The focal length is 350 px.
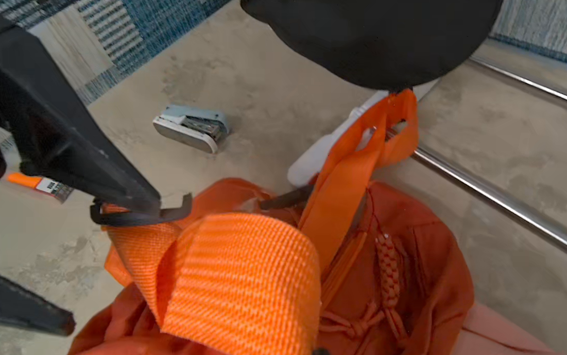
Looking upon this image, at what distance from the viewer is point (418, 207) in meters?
0.329

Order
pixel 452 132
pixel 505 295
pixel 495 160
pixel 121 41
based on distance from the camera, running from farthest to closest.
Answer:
pixel 121 41 > pixel 452 132 > pixel 495 160 > pixel 505 295

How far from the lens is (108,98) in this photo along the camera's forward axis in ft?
1.963

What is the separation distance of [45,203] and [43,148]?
0.385m

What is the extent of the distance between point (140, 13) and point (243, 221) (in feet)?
2.207

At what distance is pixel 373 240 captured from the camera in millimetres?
312

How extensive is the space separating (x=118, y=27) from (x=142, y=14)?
51 mm

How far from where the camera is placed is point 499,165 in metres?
0.383

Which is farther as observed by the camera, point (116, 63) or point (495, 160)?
point (116, 63)

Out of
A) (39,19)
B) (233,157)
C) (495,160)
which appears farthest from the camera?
(39,19)

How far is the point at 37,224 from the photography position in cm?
47.3

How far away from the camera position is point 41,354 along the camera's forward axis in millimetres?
375

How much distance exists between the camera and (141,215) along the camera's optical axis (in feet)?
0.567

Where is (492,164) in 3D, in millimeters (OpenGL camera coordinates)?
(243, 14, -385)

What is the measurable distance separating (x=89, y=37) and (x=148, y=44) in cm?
10.5

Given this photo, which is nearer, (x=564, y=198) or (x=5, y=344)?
(x=564, y=198)

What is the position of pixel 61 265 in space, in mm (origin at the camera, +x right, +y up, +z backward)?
(-260, -96, -430)

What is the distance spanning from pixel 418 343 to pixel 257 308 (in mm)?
205

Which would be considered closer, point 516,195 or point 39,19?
point 516,195

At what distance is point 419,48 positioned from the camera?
0.344m

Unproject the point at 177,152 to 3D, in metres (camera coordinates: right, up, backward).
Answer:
(-0.145, 0.032, -0.495)

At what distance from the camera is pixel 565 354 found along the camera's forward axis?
274 millimetres

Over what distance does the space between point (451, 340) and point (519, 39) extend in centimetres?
44.3
